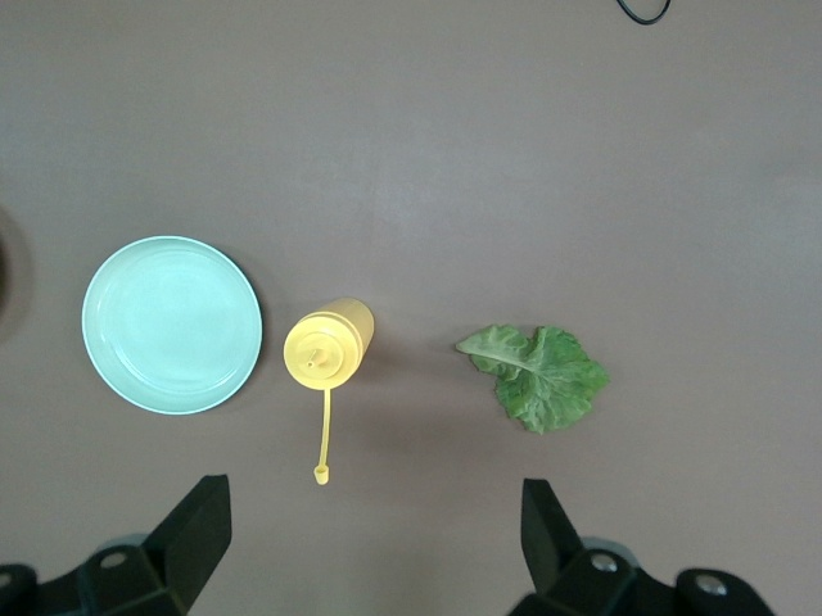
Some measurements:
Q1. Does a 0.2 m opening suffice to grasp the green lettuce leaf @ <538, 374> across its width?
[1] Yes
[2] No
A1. 1

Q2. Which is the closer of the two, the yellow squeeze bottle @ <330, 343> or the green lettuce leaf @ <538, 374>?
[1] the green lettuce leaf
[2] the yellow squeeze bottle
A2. 2

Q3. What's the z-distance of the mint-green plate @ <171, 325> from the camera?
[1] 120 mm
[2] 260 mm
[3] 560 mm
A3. 3

